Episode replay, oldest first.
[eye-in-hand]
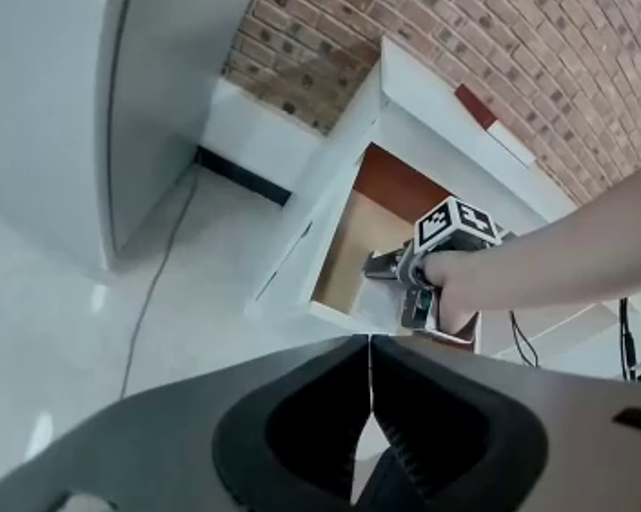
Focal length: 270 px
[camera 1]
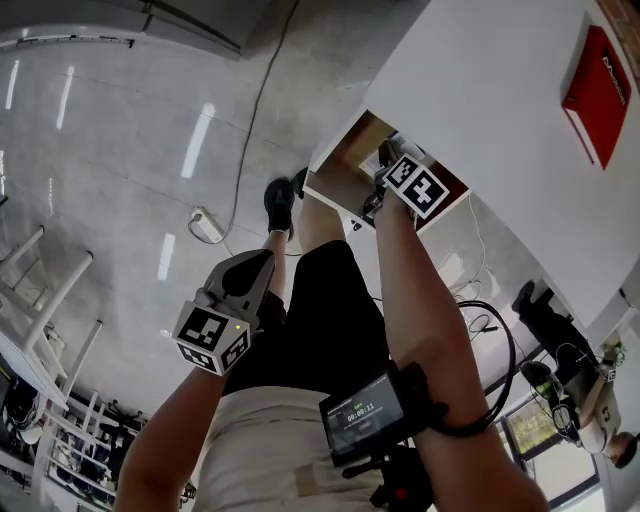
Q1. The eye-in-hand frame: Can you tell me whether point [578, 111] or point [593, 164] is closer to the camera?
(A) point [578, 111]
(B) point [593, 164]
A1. (A) point [578, 111]

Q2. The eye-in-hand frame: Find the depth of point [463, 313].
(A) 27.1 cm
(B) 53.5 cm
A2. (A) 27.1 cm

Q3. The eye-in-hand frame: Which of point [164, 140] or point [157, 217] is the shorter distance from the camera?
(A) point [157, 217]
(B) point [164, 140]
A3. (B) point [164, 140]

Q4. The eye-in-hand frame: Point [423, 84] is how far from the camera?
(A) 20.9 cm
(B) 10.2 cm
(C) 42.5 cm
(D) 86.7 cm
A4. (C) 42.5 cm

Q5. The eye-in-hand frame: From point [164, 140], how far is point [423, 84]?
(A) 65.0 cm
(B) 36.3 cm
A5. (A) 65.0 cm

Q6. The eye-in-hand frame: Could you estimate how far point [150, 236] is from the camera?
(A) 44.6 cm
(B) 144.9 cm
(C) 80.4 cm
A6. (C) 80.4 cm

